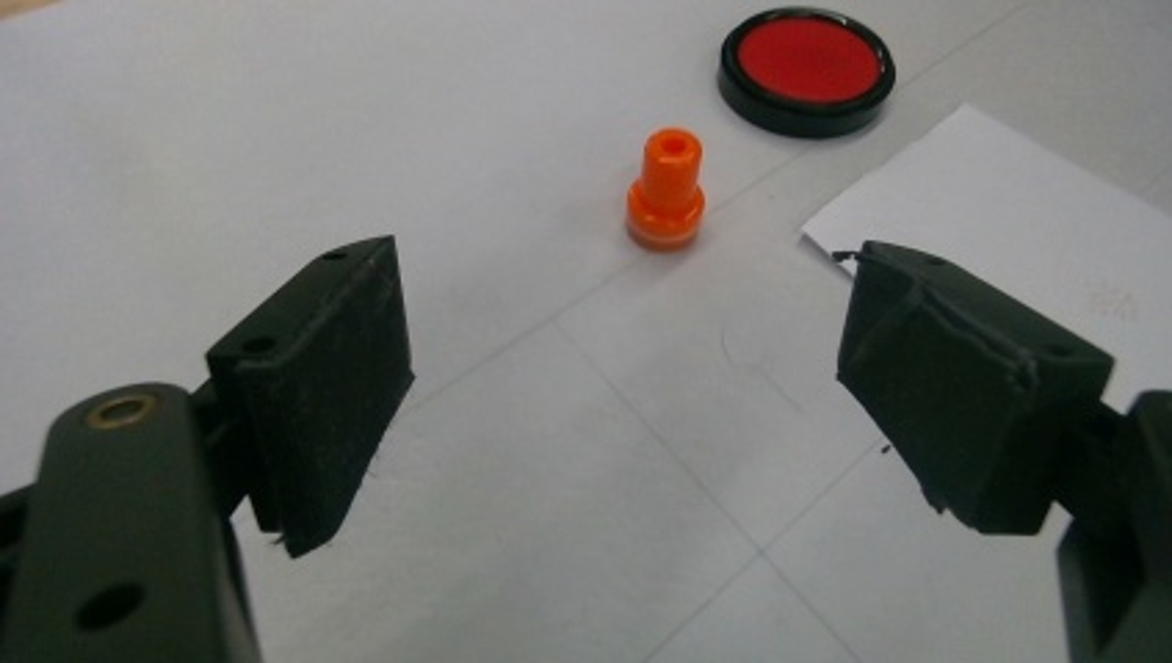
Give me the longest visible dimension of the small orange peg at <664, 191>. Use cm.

3.9 centimetres.

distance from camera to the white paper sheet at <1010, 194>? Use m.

0.215 metres.

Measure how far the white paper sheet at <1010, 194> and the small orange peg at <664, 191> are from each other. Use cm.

13.2 centimetres.

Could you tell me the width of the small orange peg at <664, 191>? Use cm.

2.3 centimetres.

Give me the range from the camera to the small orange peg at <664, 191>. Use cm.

18.6 centimetres.

